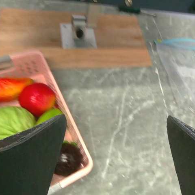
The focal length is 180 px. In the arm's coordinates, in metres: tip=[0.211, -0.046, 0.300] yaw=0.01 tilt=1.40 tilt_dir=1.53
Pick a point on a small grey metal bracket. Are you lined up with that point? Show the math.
Small grey metal bracket: at (78, 32)
Where the gripper would land if lowered vertically: (90, 160)
Error right in the picture ≈ -0.066 m
Error up in the picture ≈ 0.343 m
Picture right, in the arm's axes = (cos(yaw), sin(yaw)) = (cos(0.01), sin(0.01)) = (1.000, 0.010)
Picture up, in the arm's axes = (-sin(yaw), cos(yaw)) = (-0.010, 1.000)
Move = error right × picture right + error up × picture up = -0.066 × (1.000, 0.010) + 0.343 × (-0.010, 1.000) = (-0.069, 0.342) m
Target = tip + move = (0.211, -0.046) + (-0.069, 0.342) = (0.142, 0.296) m
Distance to move = √((-0.069)² + 0.342²) = 0.349 m
Lined up (within 0.02 m)? 0.349 ≥ 0.02, so no
